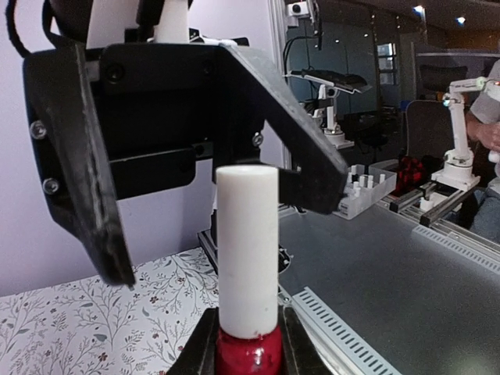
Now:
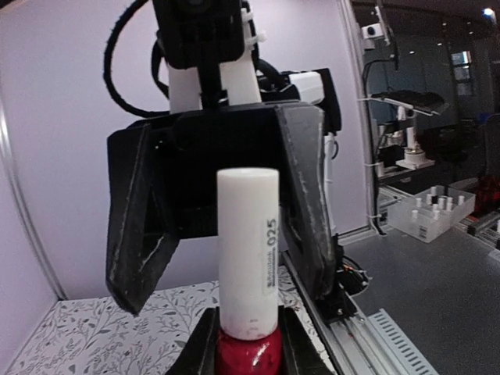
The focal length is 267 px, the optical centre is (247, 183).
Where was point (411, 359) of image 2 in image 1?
[343, 337]
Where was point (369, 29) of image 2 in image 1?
[295, 7]
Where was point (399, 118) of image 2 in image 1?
[319, 97]
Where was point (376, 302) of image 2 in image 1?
[299, 280]
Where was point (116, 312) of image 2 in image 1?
[33, 308]
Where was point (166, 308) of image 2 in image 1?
[83, 300]
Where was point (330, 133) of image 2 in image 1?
hidden
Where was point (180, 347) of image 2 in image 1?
[100, 341]
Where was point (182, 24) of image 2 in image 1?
moved
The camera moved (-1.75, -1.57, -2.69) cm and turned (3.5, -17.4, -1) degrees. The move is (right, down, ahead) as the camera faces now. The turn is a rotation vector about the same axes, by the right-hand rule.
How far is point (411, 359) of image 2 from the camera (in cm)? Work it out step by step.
Same point in image 1: (343, 337)
Lens distortion: too large to triangulate
Depth by eye: about 30.0 cm
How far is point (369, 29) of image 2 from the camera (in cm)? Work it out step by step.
Same point in image 1: (295, 7)
Lens distortion: too large to triangulate
Depth by eye: about 58.3 cm
